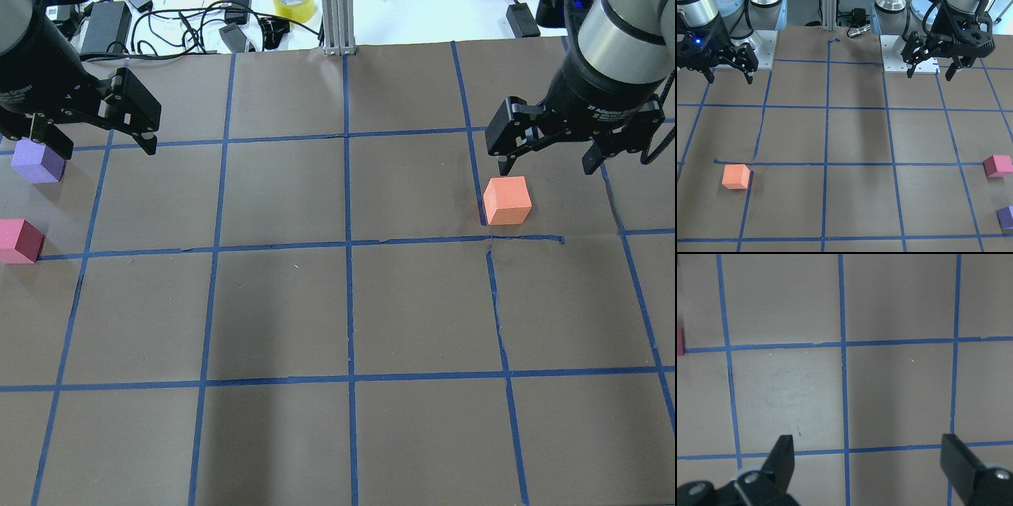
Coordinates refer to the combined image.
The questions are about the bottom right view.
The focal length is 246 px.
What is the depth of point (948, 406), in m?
0.551
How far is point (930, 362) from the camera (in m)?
0.533
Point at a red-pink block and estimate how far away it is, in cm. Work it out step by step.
Position in the image: (679, 341)
Opposite edges: (680, 326), (680, 356)
Span in the image = 356 - 326 = 30 px
Physical span ~ 6.0 cm
Depth = focal length * physical span / span in the image = 246 * 6.0 / 30 = 49.2 cm
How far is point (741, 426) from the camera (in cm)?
54.0
